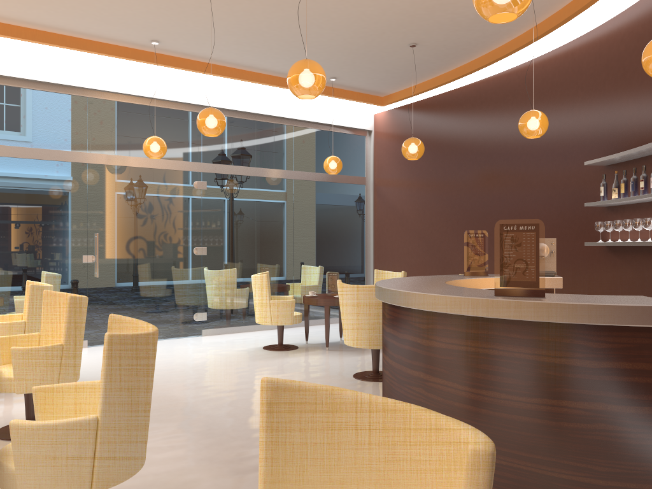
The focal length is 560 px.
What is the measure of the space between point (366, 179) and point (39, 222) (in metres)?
5.50

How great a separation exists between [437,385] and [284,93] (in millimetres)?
6979

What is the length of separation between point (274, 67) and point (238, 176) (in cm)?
175

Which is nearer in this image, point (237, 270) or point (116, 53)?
point (116, 53)

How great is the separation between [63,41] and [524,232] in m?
6.38

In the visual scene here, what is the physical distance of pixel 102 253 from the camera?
306 inches

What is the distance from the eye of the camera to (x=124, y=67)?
25.8 feet

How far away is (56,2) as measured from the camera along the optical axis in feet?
20.0

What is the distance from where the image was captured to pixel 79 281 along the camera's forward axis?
7.61 m

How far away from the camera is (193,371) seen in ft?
20.3

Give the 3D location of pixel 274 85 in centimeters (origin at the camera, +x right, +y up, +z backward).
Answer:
(-79, 246, -874)

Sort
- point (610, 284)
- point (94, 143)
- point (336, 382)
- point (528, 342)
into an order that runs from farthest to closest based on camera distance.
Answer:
point (94, 143)
point (610, 284)
point (336, 382)
point (528, 342)

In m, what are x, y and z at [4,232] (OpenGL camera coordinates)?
(-4.04, 0.15, -7.10)

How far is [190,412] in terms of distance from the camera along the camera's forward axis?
4.65 m

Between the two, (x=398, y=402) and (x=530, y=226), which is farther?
(x=530, y=226)

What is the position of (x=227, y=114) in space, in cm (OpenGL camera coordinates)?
(-154, 203, -883)

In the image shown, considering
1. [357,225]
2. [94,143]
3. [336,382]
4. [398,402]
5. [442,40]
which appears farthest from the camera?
[357,225]

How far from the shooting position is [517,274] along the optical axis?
3.03m

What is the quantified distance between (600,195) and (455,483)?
586cm

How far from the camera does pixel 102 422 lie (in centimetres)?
232

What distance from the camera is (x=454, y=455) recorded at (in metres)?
1.17

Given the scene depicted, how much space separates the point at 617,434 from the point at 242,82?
7356 mm

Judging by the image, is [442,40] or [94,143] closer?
[442,40]
